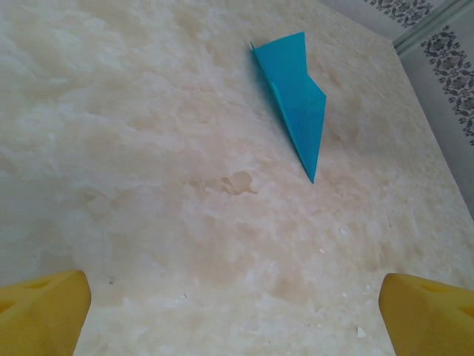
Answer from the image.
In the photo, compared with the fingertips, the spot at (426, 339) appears lower.
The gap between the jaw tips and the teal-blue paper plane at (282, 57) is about 35.0 cm.
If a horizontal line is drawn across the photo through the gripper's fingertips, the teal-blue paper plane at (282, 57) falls above it.
